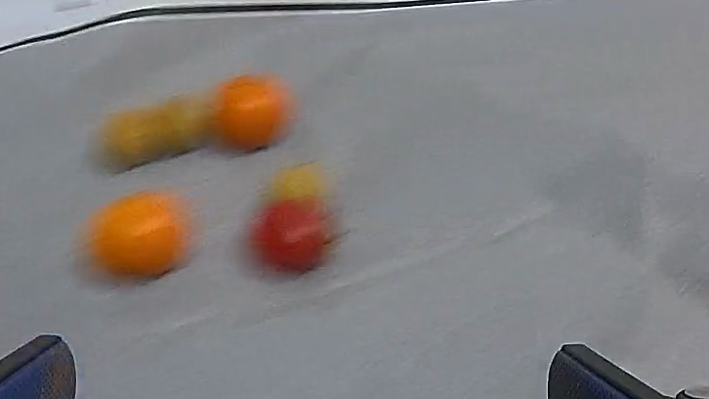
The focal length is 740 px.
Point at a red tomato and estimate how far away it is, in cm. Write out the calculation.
Location: (289, 235)
Endpoints: (250, 236), (331, 236)
Size in the image = 331 - 250 = 81 px
Actual size ~ 3.3 cm
Depth = focal length * actual size / size in the image = 740 * 3.3 / 81 = 30.1 cm
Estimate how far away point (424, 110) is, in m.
0.370
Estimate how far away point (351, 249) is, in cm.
29.8
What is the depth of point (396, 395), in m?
0.240
